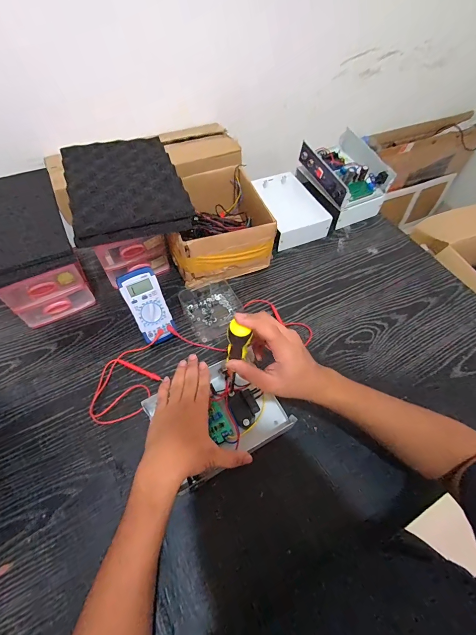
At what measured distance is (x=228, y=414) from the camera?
493 mm

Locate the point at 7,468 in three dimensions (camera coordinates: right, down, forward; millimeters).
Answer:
(-353, 231, 455)

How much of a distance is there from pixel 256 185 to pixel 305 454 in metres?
0.622

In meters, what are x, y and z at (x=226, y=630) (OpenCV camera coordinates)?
(-0.015, 0.394, 0.374)

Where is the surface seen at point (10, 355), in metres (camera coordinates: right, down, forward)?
(-0.427, 0.071, 0.558)

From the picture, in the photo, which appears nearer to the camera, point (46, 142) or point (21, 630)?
point (21, 630)

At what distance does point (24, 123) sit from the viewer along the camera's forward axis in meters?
1.138

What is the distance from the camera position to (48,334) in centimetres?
59.3

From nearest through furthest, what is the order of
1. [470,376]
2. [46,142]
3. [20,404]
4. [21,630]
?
[21,630]
[20,404]
[470,376]
[46,142]

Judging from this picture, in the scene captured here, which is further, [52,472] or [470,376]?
[470,376]

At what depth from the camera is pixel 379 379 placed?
1.854ft

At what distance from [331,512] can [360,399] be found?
20.5cm

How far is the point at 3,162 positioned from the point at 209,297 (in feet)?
3.761

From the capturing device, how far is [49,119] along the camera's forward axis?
119.8 centimetres

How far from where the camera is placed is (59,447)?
0.478 metres

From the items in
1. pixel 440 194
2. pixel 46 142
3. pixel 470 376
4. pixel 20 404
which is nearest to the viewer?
pixel 20 404

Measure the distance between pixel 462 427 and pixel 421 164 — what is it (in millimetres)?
1603

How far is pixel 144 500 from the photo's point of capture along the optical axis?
0.345 metres

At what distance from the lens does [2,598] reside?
0.383 metres

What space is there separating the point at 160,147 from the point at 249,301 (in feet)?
1.216

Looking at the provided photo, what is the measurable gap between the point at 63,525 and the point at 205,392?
0.274 metres

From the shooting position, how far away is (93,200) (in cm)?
51.4
